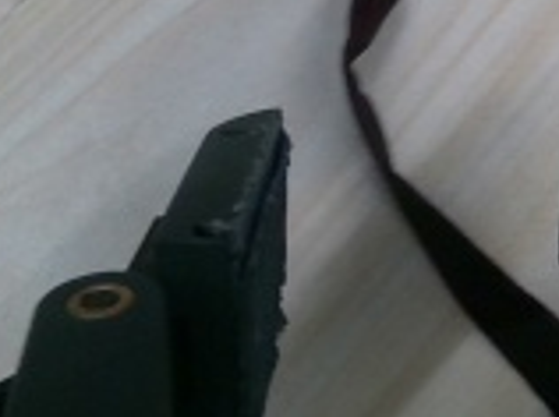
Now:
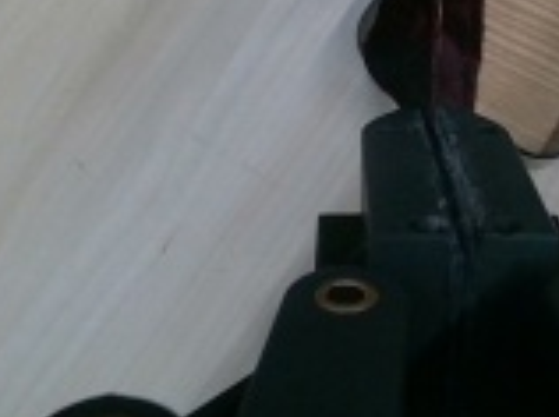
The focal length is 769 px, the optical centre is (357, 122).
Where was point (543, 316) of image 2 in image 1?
on the gripper
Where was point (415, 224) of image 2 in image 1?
on the gripper
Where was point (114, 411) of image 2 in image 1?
on the gripper
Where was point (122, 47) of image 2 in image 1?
out of view
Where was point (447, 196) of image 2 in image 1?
on the gripper
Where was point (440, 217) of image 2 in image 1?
on the gripper
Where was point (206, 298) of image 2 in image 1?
out of view
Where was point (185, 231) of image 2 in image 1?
out of view
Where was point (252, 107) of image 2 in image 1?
out of view
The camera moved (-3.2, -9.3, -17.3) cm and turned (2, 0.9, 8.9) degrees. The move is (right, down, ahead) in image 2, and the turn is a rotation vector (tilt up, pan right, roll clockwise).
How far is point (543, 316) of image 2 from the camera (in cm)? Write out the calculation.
Same point in image 1: it moves with the camera, so can't triangulate
Depth ≈ 7.5 cm
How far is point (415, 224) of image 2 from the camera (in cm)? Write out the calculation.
Same point in image 1: it moves with the camera, so can't triangulate
Depth ≈ 8.4 cm
